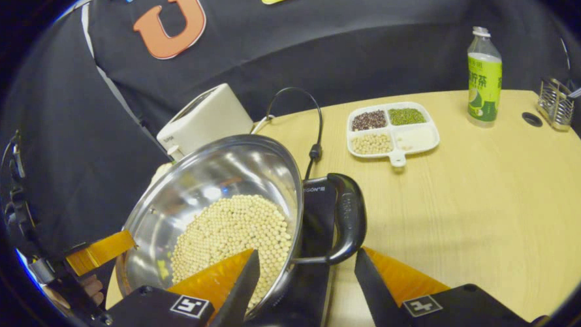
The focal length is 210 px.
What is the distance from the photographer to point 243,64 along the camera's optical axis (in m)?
0.571

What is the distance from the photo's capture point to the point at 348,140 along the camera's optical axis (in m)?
0.352

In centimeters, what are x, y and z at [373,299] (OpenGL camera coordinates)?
(4.6, -8.7, -8.9)

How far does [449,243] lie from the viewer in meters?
0.168

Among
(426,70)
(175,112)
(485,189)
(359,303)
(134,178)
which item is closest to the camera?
(359,303)

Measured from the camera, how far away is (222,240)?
236mm

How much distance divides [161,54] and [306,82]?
0.531 meters

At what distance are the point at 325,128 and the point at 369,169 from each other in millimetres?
164

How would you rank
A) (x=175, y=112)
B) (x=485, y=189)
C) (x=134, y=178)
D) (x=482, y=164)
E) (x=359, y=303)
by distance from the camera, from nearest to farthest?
(x=359, y=303), (x=485, y=189), (x=482, y=164), (x=175, y=112), (x=134, y=178)

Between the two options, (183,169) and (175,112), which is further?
(175,112)

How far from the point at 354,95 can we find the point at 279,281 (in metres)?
0.587

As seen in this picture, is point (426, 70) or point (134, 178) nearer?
point (426, 70)

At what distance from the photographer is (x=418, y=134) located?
29.8cm

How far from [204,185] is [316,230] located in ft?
0.638

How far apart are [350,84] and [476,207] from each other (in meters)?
0.493

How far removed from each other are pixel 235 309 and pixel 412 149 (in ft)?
1.040

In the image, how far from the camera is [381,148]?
308 millimetres

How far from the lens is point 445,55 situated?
38.8cm

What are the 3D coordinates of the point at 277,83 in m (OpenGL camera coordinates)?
(-0.044, 0.277, -0.600)

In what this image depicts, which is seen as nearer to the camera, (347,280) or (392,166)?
(347,280)

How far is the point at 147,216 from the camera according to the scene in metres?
0.272

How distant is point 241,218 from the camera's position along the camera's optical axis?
0.251m

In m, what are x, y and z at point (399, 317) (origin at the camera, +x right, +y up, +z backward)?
(0.045, -0.075, -0.057)
